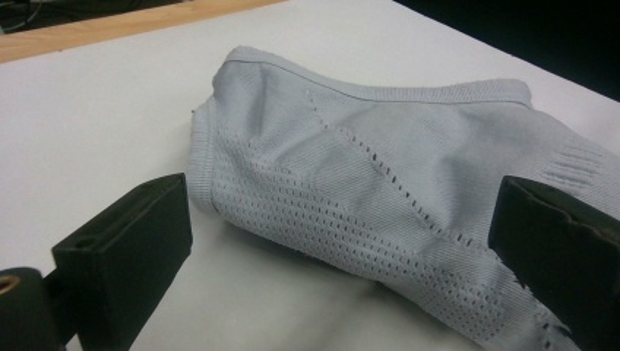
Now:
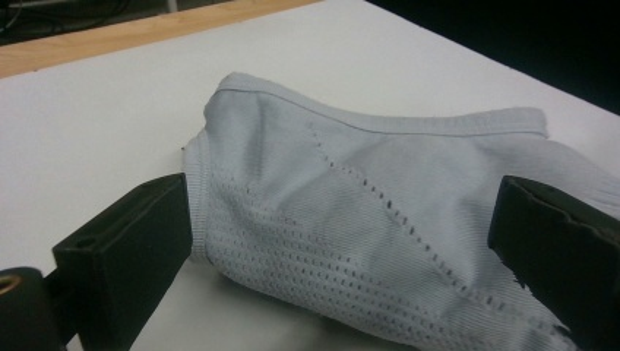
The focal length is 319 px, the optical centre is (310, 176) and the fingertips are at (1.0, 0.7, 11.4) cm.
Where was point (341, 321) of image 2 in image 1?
[328, 260]
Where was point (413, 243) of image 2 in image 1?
[394, 190]
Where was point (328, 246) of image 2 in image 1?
[318, 192]
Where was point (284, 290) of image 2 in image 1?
[279, 231]
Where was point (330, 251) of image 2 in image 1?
[321, 196]
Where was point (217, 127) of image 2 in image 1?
[223, 93]
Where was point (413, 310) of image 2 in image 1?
[393, 249]
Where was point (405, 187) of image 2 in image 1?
[390, 143]
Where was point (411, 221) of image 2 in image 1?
[394, 172]
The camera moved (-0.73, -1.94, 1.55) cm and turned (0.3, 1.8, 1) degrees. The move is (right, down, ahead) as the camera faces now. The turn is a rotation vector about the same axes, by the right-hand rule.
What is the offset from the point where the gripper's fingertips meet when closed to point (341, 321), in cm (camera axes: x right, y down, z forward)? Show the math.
Same point in image 1: (328, 260)
Lens distortion: small
Without the rotation = (328, 260) rotated by (-0.3, -1.8, -1) degrees = (319, 261)
Parallax in y = 261 − 321 = -60 px
Pixels from centre = 261 − 176 = 85 px
Depth = (focal length × move down − pixels from centre × move ahead) ÷ parallax = (319 × (-1.94) − 85 × 1.55) ÷ (-60) = (-618.86 − 131.75) ÷ (-60) = -750.61 ÷ (-60) = 12.5 cm
Right of the camera = (x − centre x) × depth ÷ focal length = (341 − 310) × 12.5 ÷ 319 = 1.2 cm
Down from the camera = (y − centre y) × depth ÷ focal length = (321 − 176) × 12.5 ÷ 319 = 5.7 cm
From the fingertips = (right, down, depth) − fingertips = (1.2, 5.7, 12.5) − (1.0, 0.7, 11.4) = (0.2, 5.0, 1.1) cm
Between the fingers? no
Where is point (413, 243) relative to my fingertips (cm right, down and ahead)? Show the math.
Same point in image 1: (394, 190)
Lens distortion: small
Without the rotation = (394, 190) rotated by (-0.3, -1.8, -1) degrees = (384, 190)
Parallax in y = 190 − 243 = -53 px
Pixels from centre = 190 − 176 = 14 px
Depth = (focal length × move down − pixels from centre × move ahead) ÷ parallax = (319 × (-1.94) − 14 × 1.55) ÷ (-53) = (-618.86 − 21.7) ÷ (-53) = -640.56 ÷ (-53) = 12.1 cm
Right of the camera = (x − centre x) × depth ÷ focal length = (413 − 310) × 12.1 ÷ 319 = 3.9 cm
Down from the camera = (y − centre y) × depth ÷ focal length = (243 − 176) × 12.1 ÷ 319 = 2.5 cm
From the fingertips = (right, down, depth) − fingertips = (3.9, 2.5, 12.1) − (1.0, 0.7, 11.4) = (2.9, 1.8, 0.7) cm
Between the fingers? no
